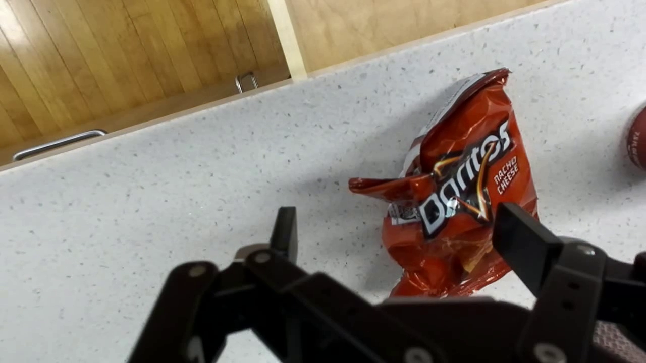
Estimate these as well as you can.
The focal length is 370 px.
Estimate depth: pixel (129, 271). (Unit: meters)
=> 0.285 m.
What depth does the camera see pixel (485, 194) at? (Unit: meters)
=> 0.210 m.
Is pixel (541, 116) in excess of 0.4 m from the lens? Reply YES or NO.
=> NO.
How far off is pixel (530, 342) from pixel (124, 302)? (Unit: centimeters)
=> 30.9 cm.
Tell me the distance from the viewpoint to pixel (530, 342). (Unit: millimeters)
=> 70 mm.
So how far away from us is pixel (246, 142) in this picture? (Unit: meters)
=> 0.247 m.
